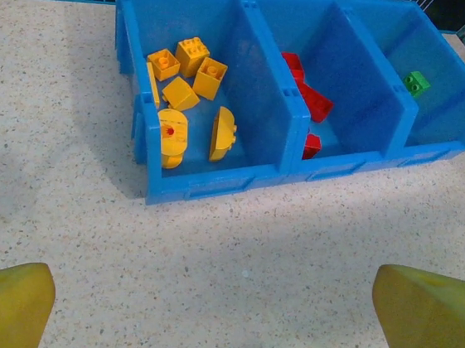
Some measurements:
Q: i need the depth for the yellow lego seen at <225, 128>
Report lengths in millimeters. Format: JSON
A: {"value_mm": 385}
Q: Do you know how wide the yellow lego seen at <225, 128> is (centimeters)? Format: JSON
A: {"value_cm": 2.7}
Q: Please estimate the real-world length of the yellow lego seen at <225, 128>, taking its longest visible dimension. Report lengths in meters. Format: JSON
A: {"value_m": 0.063}
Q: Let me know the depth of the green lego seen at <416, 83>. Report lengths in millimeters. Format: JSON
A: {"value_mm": 479}
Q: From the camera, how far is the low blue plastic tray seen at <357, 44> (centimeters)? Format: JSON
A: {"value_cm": 41.5}
